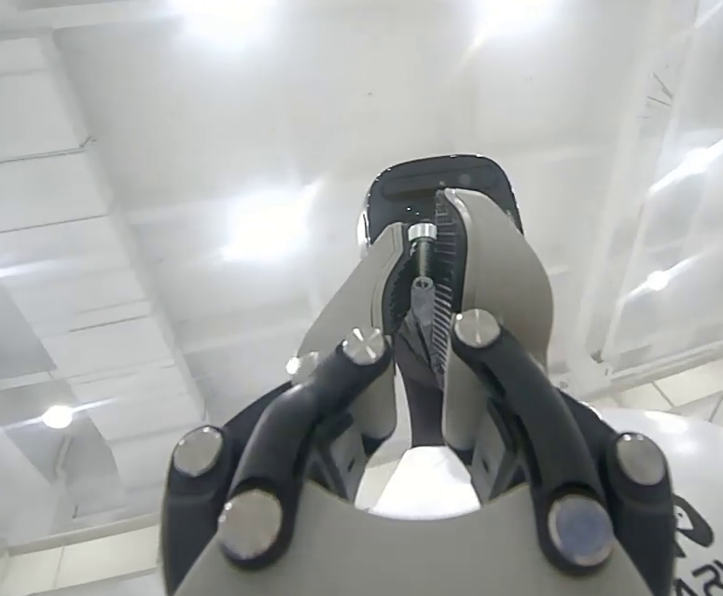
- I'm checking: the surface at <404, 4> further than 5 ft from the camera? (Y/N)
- Y
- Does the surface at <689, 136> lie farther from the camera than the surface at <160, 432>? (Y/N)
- N
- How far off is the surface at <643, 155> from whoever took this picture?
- Approximately 11.0 ft.
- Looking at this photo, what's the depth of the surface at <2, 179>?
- The surface at <2, 179> sits about 9.9 ft away.
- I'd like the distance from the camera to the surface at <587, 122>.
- The depth is 10.3 ft.
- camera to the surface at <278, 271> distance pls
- Looks like 11.9 ft.
